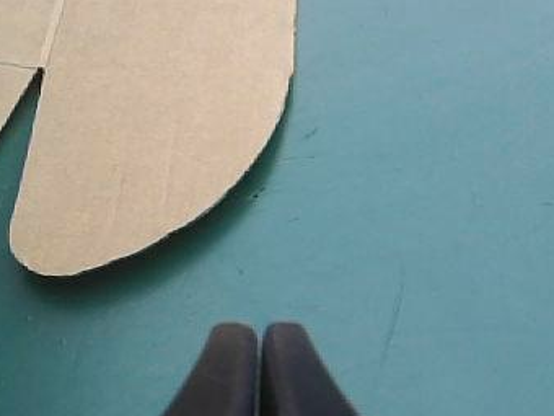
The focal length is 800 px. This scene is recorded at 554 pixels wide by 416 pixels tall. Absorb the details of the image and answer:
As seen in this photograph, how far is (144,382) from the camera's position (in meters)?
0.236

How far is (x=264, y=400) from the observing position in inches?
3.94

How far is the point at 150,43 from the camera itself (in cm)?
30.3

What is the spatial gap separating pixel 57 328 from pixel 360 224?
0.329 feet

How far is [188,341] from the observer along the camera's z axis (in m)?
0.242

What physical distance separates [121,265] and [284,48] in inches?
4.12

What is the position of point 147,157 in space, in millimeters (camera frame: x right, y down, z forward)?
(-44, -17, 272)

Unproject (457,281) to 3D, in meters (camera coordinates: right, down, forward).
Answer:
(0.055, 0.022, 0.252)

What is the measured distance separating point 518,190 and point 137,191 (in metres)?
0.126

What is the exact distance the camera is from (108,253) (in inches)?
9.94

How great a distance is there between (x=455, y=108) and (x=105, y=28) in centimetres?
13.6

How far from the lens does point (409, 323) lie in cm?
24.5

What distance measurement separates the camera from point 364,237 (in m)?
0.260

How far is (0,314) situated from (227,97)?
4.21 inches

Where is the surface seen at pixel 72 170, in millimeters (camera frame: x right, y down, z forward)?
(-69, -13, 271)

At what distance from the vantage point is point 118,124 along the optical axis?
0.281m

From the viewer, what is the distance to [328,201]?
26.7 centimetres

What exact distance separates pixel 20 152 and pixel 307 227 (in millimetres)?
103
